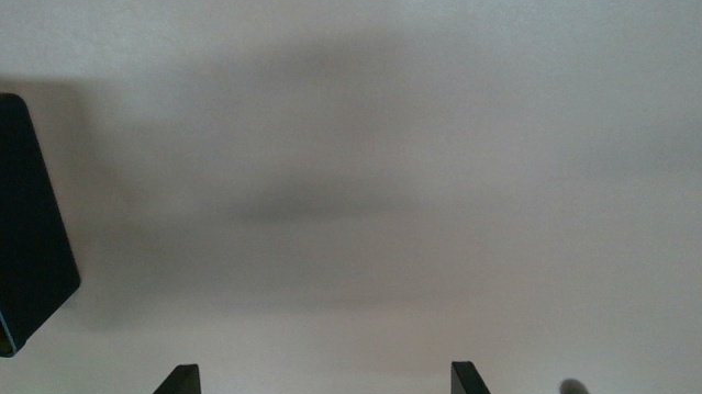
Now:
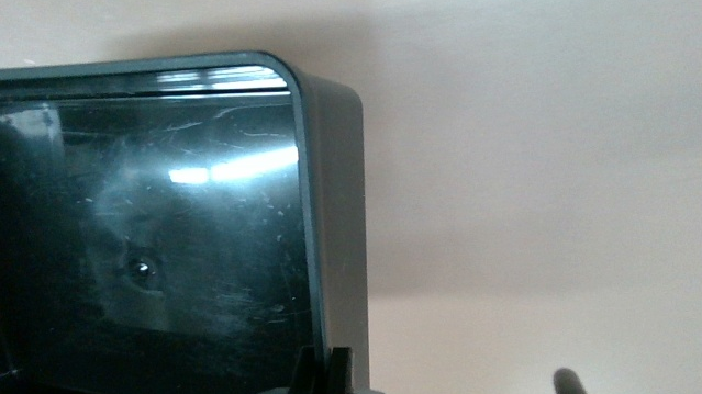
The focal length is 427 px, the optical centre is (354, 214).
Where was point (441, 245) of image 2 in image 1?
[448, 207]
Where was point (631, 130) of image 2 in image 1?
[661, 91]
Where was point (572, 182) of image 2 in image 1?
[593, 147]
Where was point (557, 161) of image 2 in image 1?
[578, 123]
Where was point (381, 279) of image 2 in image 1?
[384, 240]
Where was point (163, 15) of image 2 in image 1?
out of view
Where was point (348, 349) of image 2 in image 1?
on the gripper
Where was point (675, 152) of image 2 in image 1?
out of view
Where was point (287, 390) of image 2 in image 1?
on the gripper
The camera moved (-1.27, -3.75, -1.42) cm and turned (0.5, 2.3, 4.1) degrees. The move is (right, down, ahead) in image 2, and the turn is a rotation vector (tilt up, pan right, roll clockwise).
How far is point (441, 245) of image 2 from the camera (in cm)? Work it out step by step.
Match in image 1: (448, 207)
Lens distortion: small
Corrected for the turn = (448, 207) rotated by (-0.5, -2.3, -4.1) degrees = (430, 205)
Disparity in y = 205 − 245 = -40 px
Pixels from centre = 205 − 214 = -9 px
Depth = (focal length × move down − pixels from centre × move ahead) ÷ disparity = (427 × (-3.75) − (-9) × (-1.42)) ÷ (-40) = (-1601.25 − 12.78) ÷ (-40) = -1614.03 ÷ (-40) = 40.4 cm
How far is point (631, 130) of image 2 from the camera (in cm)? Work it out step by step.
Match in image 1: (661, 91)
Lens distortion: small
Corrected for the turn = (661, 91) rotated by (-0.5, -2.3, -4.1) degrees = (626, 78)
Disparity in y = 78 − 130 = -52 px
Pixels from centre = 78 − 214 = -136 px
Depth = (focal length × move down − pixels from centre × move ahead) ÷ disparity = (427 × (-3.75) − (-136) × (-1.42)) ÷ (-52) = (-1601.25 − 193.12) ÷ (-52) = -1794.37 ÷ (-52) = 34.5 cm
